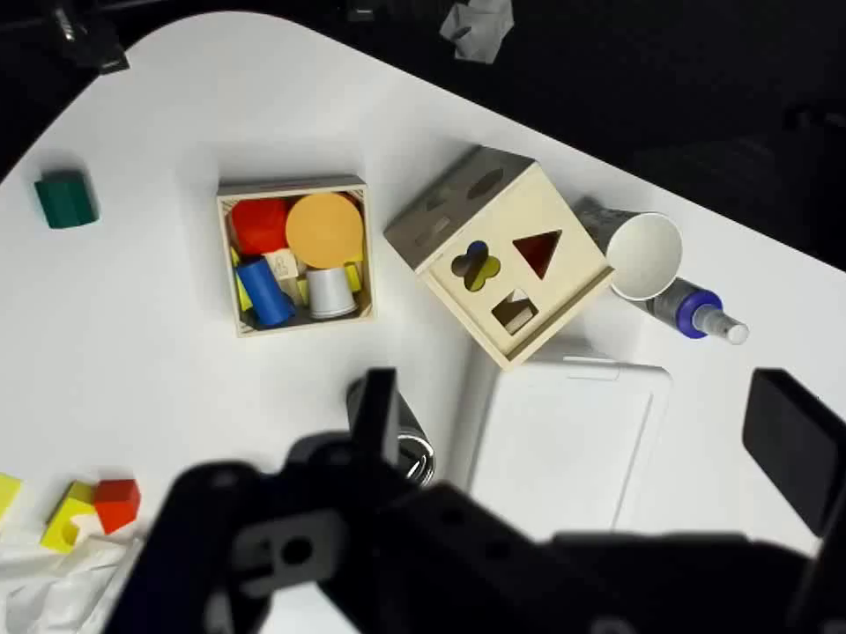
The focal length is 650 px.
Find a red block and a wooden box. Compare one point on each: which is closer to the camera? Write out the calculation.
Red block: pixel (115, 491), depth: about 65.3 cm
Wooden box: pixel (492, 214), depth: about 56.3 cm
Comparison: 56.3 < 65.3
Closer: wooden box
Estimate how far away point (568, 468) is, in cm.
72.3
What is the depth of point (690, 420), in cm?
84.9
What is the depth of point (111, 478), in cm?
66.6
